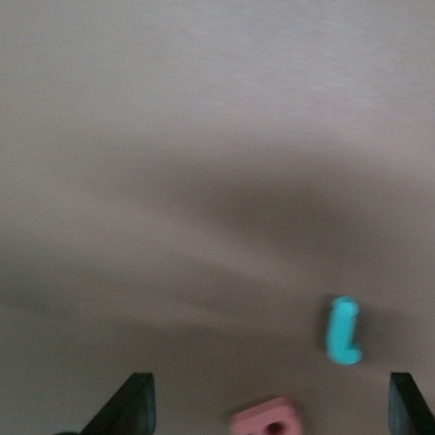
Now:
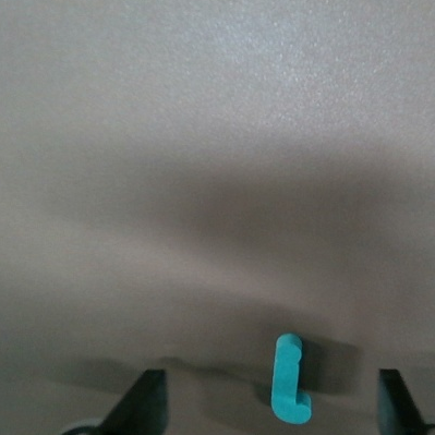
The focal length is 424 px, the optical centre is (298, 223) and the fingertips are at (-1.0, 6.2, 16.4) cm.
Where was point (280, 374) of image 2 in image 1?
[337, 324]
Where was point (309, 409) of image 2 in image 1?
[359, 352]
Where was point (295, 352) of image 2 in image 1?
[349, 309]
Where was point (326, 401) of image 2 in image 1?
[371, 348]
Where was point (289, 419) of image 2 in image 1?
[342, 360]
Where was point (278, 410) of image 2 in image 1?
[332, 353]
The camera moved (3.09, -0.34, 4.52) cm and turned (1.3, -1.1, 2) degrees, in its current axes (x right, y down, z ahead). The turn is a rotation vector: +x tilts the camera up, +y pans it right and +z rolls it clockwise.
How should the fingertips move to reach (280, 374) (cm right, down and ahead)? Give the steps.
In image 1: (337, 324)
Lens distortion: small
Corrected for the turn = (337, 324) rotated by (-1.3, 1.1, -2) degrees = (349, 333)
Shift in x = 349 - 280 = 69 px
Pixels from centre = 349 - 298 = 51 px
Depth = (focal length * move right - pixels from centre * move ahead) / shift = (424 * 3.09 - 51 * 4.52) / 69 = (1310.16 - 230.52) / 69 = 1079.64 / 69 = 15.6 cm
Right of the camera = (x - centre x) * depth / focal length = (280 - 298) * 15.6 / 424 = -0.7 cm
Down from the camera = (y - centre y) * depth / focal length = (374 - 223) * 15.6 / 424 = 5.6 cm
From the fingertips = (right, down, depth) - fingertips = (-0.7, 5.6, 15.6) - (-1.0, 6.2, 16.4) = (0.3, -0.6, -0.8) cm
Would the fingertips close on that exact spot? yes
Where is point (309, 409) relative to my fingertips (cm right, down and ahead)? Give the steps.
In image 1: (359, 352)
Lens distortion: small
Corrected for the turn = (359, 352) rotated by (-1.3, 1.1, -2) degrees = (372, 361)
Shift in x = 372 - 309 = 63 px
Pixels from centre = 372 - 298 = 74 px
Depth = (focal length * move right - pixels from centre * move ahead) / shift = (424 * 3.09 - 74 * 4.52) / 63 = (1310.16 - 334.48) / 63 = 975.68 / 63 = 15.5 cm
Right of the camera = (x - centre x) * depth / focal length = (309 - 298) * 15.5 / 424 = 0.4 cm
Down from the camera = (y - centre y) * depth / focal length = (409 - 223) * 15.5 / 424 = 6.8 cm
From the fingertips = (right, down, depth) - fingertips = (0.4, 6.8, 15.5) - (-1.0, 6.2, 16.4) = (1.4, 0.6, -0.9) cm
Would the fingertips close on that exact spot? yes
